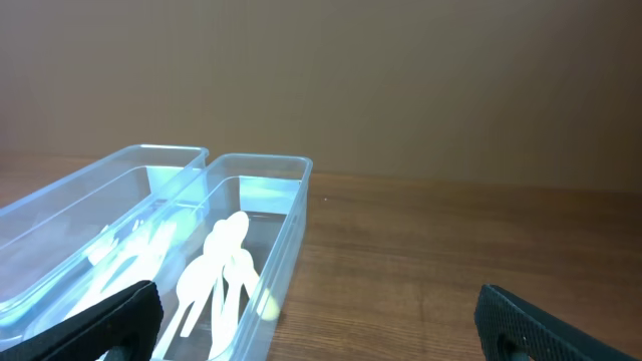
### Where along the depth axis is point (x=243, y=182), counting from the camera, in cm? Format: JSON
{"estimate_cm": 46.5}

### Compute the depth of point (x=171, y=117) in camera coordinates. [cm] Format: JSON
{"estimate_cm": 64.7}

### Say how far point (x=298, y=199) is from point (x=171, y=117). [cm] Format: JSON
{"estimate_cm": 41.5}

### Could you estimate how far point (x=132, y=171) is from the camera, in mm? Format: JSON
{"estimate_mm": 478}

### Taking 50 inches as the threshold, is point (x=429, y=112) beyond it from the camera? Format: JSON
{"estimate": false}

